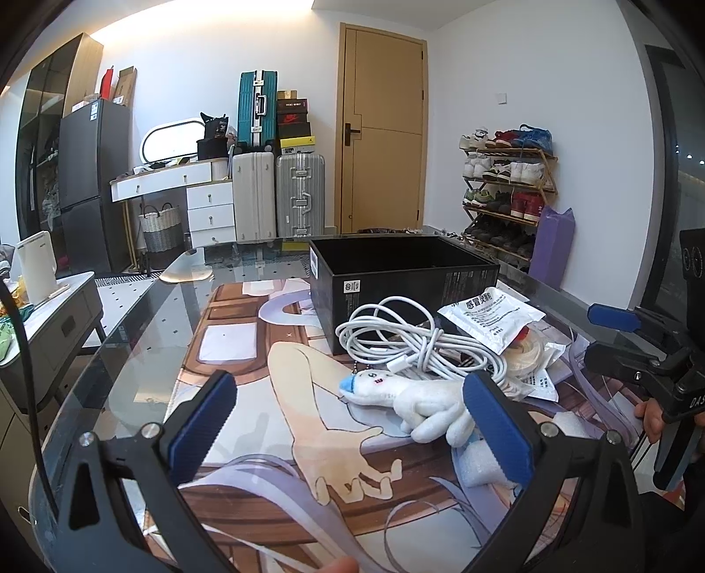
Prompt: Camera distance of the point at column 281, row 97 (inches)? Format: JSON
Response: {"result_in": 64.7}

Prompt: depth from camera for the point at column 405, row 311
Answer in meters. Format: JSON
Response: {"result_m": 0.233}

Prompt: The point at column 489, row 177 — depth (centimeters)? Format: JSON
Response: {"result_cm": 144.6}

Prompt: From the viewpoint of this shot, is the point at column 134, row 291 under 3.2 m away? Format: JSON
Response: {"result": true}

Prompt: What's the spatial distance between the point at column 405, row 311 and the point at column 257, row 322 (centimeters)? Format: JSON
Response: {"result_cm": 15.5}

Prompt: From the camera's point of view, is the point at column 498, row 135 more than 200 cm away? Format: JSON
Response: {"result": false}

